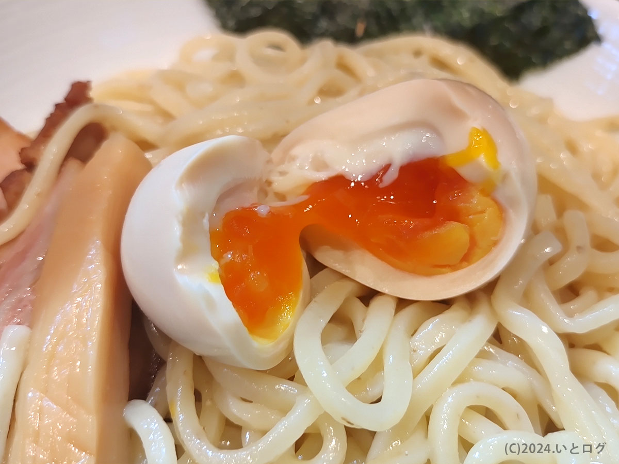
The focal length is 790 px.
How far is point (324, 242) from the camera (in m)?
0.145
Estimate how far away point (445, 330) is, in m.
0.140
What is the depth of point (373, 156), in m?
0.140
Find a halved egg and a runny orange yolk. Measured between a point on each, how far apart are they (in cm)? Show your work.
Halved egg: at (341, 206), depth: about 13.9 cm
Runny orange yolk: at (366, 219), depth: about 13.9 cm
Gap across the image: about 0.5 cm
Depth gap = 13.9 - 13.9 = 0.0 cm
Total distance = sqrt(gap across the image^2 + depth gap^2) = sqrt(0.5^2 + 0.0^2) = 0.5 cm
